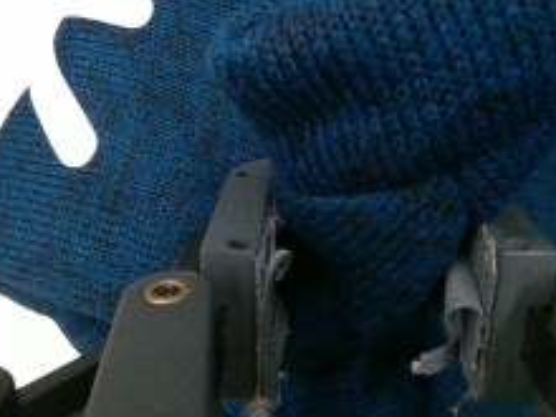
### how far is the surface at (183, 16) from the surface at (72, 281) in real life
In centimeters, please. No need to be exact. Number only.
9

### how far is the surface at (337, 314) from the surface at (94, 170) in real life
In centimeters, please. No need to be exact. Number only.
8

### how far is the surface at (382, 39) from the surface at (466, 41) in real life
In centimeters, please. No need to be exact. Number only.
1

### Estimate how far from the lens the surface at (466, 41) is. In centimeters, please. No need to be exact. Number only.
6

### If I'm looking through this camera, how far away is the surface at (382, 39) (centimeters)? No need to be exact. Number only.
7

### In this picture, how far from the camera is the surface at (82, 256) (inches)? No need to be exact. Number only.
5

